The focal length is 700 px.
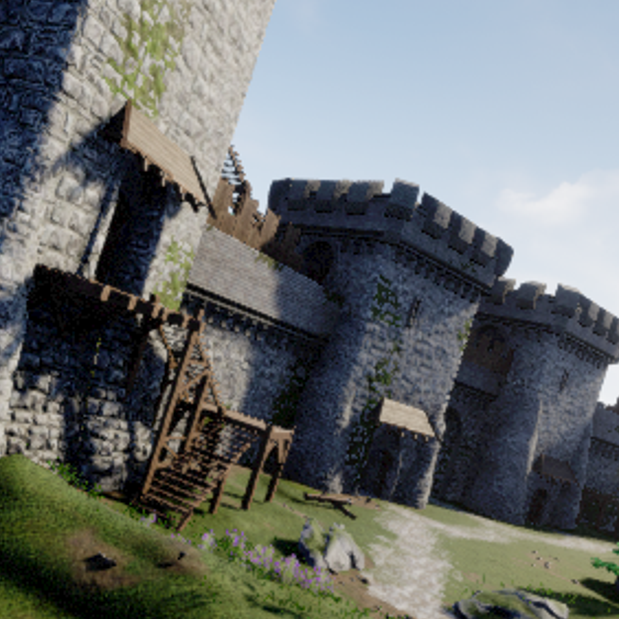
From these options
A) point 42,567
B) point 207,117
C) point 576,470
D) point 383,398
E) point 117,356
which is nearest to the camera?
point 42,567

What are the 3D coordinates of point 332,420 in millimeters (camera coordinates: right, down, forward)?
(1034, 6050, 37941)

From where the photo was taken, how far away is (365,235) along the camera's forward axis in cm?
3982

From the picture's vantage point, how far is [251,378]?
34824 mm

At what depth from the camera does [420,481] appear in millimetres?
43588

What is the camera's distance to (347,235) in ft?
134

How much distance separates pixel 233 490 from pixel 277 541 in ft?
17.0

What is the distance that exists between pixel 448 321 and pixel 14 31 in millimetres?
32352

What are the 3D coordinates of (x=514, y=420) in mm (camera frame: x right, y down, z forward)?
(14550, 8210, 52831)

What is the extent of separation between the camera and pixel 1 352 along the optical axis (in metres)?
15.6

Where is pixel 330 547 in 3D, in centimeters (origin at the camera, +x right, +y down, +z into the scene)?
(57, 787, 2297)

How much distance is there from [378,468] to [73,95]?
32.0 m

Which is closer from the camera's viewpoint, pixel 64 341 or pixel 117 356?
pixel 64 341

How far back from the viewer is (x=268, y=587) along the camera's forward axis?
1547 centimetres

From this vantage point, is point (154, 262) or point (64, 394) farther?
point (154, 262)

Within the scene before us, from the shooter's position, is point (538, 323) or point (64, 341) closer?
point (64, 341)

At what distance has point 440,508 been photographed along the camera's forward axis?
46870 mm

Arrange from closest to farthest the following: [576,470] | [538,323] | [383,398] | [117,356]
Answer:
[117,356] < [383,398] < [538,323] < [576,470]

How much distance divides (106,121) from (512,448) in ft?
138

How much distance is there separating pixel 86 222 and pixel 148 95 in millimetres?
4140

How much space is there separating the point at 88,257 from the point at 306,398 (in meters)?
21.9

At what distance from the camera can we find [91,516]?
1526 centimetres

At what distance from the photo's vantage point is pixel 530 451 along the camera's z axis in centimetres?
5219
